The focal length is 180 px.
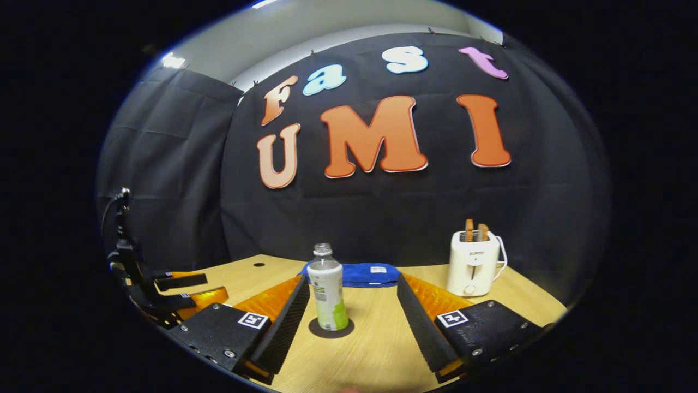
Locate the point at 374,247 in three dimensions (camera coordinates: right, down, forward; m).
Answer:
(0.086, 0.182, 0.577)

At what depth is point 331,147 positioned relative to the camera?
24.19 inches

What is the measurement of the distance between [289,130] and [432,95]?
24.73 inches

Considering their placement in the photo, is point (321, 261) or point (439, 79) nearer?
point (321, 261)

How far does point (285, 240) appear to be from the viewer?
713 millimetres

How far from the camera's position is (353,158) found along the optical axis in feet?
1.924

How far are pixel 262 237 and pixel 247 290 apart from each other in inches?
16.15

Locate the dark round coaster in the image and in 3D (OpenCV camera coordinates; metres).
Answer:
[344,331], at (-0.010, 0.284, 0.246)

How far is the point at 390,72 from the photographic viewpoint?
53.1cm

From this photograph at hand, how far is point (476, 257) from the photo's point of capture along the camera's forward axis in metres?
0.283

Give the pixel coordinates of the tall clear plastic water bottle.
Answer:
(327,289)

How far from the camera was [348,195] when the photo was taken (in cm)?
59.8

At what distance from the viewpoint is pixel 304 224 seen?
67.2cm

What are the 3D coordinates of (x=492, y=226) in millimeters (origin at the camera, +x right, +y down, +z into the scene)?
(459, 95, 419)

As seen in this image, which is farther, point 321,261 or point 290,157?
point 290,157

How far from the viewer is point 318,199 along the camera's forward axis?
0.644m

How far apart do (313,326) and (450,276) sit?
326 millimetres

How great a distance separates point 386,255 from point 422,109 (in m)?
0.591

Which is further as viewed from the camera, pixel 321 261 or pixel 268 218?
pixel 268 218
